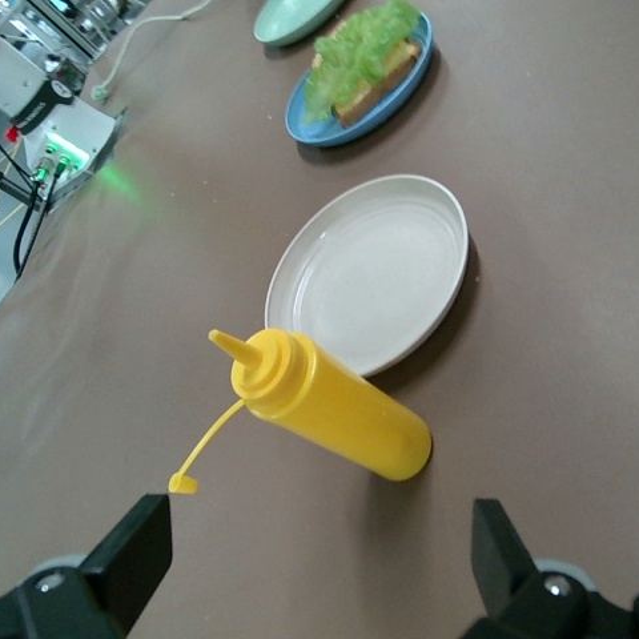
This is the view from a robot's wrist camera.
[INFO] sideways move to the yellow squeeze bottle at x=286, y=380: Left: 2.2cm
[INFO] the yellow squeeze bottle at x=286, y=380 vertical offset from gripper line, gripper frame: Up: 2.5cm
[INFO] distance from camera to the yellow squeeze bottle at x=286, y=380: 23.4cm
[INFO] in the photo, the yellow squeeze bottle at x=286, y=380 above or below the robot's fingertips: Above
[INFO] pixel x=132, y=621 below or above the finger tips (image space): Below
